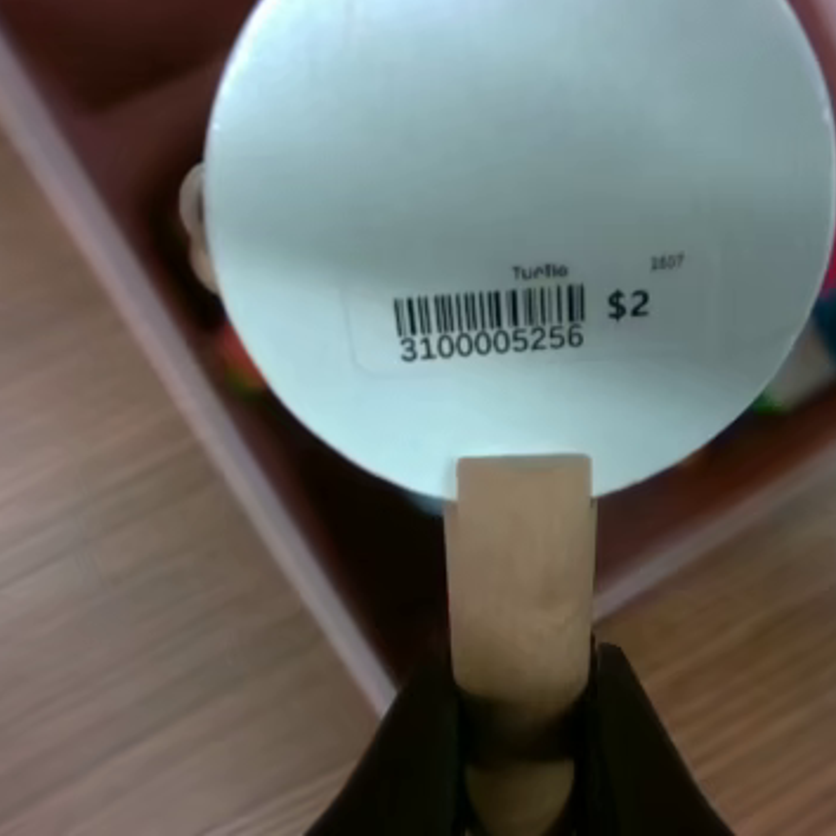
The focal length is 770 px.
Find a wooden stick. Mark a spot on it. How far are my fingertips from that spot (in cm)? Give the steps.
Where the fingertips would meet: pixel (520, 683), depth ≈ 9.5 cm
Wooden stick: pixel (518, 520), depth ≈ 7.5 cm
Forward = object depth − fingertip depth = 7.5 − 9.5 = -2.0 cm
Right of the fingertips ≈ 0.0 cm
Down from the fingertips ≈ -2.3 cm
Total distance = √(forward² + right² + down²) = √((-2.0)² + 0.0² + (-2.3)²) = 3.0 cm
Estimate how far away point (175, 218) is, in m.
0.244
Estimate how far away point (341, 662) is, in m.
0.262
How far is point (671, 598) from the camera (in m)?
0.287
